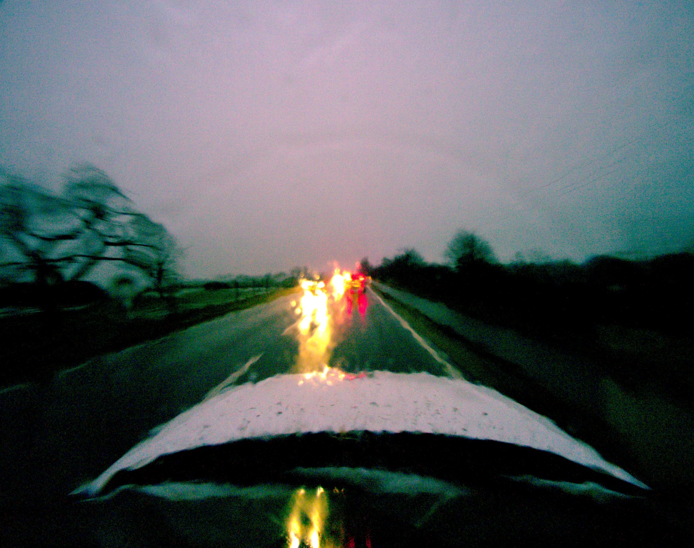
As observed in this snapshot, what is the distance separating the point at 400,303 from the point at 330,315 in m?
5.79

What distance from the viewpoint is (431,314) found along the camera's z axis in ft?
34.0

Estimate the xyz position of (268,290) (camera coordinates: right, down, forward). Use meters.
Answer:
(-9.20, 2.01, 28.56)

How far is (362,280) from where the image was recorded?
69.7 feet

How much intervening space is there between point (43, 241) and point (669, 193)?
2473 cm

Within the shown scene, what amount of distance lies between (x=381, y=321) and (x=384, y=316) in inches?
41.9

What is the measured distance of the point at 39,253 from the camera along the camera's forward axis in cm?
1381

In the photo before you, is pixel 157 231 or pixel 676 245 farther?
pixel 157 231

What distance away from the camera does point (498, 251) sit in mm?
24107

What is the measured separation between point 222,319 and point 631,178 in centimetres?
1262

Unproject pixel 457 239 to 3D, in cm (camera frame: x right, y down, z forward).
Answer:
(1014, -313, 2491)

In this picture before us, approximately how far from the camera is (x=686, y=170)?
5.65m

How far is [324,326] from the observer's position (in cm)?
771

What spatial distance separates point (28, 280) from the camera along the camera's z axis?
11.2 m

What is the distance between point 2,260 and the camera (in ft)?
33.0

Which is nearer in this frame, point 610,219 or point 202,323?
point 610,219

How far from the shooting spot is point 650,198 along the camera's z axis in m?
5.67

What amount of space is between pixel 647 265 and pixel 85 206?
2039cm

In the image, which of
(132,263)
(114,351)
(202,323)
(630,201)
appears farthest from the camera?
(132,263)

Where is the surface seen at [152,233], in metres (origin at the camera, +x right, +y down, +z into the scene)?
(-10.34, -2.00, 13.47)

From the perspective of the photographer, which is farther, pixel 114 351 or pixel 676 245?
pixel 114 351

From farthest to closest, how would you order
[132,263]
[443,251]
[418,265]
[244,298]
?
[418,265] → [443,251] → [244,298] → [132,263]

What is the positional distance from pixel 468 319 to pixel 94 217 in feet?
59.6
